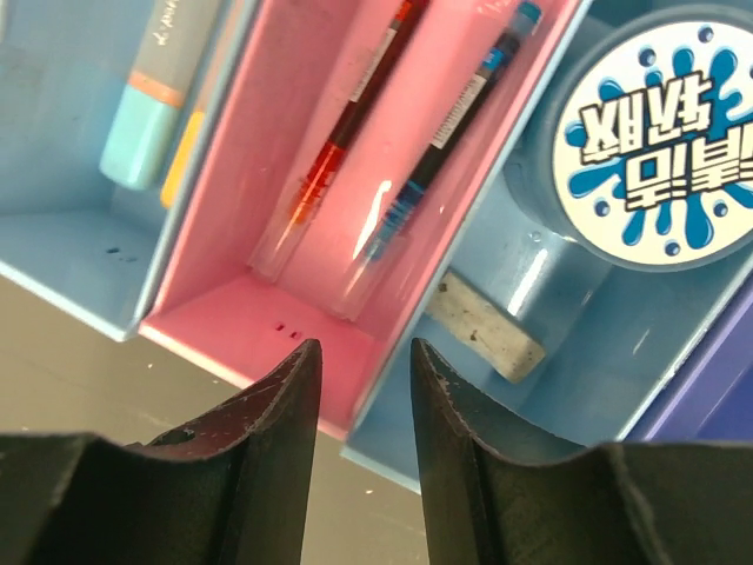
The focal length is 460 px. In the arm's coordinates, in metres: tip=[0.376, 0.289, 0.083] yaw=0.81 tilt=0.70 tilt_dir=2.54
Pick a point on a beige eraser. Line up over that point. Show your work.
Beige eraser: pixel (472, 318)
Going straight down, the gripper lands at: (385, 306)
Offset right in the image: about 0.040 m
Offset up in the image: about -0.004 m
Image right, in the arm's axes = (cos(yaw), sin(yaw)) = (cos(0.81), sin(0.81)) = (0.689, 0.724)
Image up, in the arm's axes = (-sin(yaw), cos(yaw)) = (-0.724, 0.689)
Move = offset right * image right + offset up * image up = 0.040 * (0.689, 0.724) + (-0.004) * (-0.724, 0.689) = (0.030, 0.026) m
Goal = tip + move = (0.376, 0.289) + (0.030, 0.026) = (0.406, 0.315) m
Distance to move = sqrt(0.030^2 + 0.026^2) = 0.040 m
Lined up to begin with (within 0.02 m)? 0.040 >= 0.02, so no
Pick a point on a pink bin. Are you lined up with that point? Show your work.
Pink bin: pixel (226, 320)
Going straight down, the gripper lands at: (385, 306)
Offset right in the image: about -0.056 m
Offset up in the image: about 0.002 m
Image right, in the arm's axes = (cos(yaw), sin(yaw)) = (cos(0.81), sin(0.81)) = (0.689, 0.724)
Image up, in the arm's axes = (-sin(yaw), cos(yaw)) = (-0.724, 0.689)
Move = offset right * image right + offset up * image up = -0.056 * (0.689, 0.724) + 0.002 * (-0.724, 0.689) = (-0.040, -0.039) m
Goal = tip + move = (0.376, 0.289) + (-0.040, -0.039) = (0.336, 0.250) m
Distance to move = sqrt((-0.040)^2 + (-0.039)^2) = 0.056 m
Lined up (within 0.02 m)? 0.056 >= 0.02, so no
